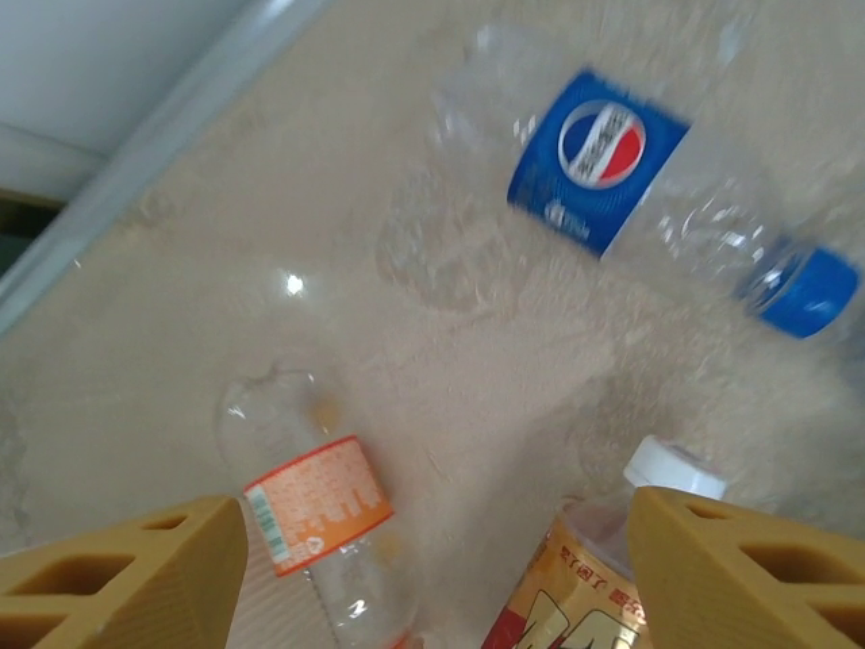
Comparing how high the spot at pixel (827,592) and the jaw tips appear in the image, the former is lower.
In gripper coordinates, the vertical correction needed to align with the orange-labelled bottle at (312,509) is 10 centimetres down.
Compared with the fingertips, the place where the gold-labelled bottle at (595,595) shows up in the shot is lower.
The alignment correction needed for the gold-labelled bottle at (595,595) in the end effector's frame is 5 centimetres right and 8 centimetres down.
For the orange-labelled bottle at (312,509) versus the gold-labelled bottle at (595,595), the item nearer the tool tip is the gold-labelled bottle.
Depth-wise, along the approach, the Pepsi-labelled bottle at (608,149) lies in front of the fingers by 11 centimetres.
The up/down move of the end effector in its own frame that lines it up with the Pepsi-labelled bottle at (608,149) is 5 centimetres up.
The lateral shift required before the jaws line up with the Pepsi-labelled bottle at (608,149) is 6 centimetres right.
